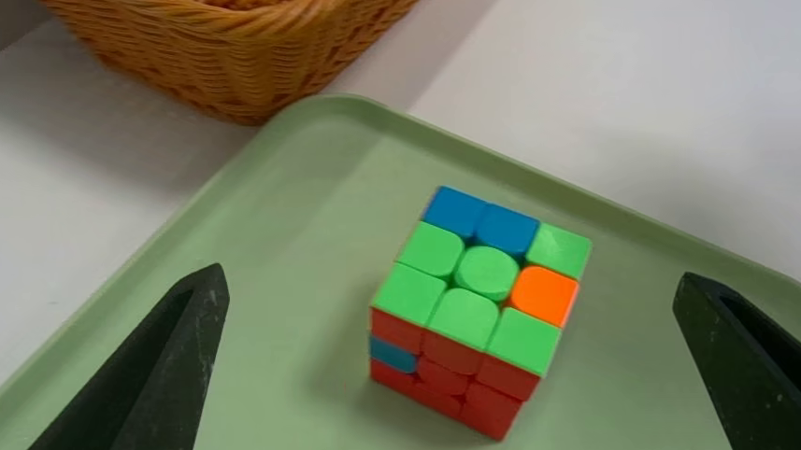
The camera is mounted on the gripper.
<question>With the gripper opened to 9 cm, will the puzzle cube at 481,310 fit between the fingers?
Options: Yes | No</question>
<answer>Yes</answer>
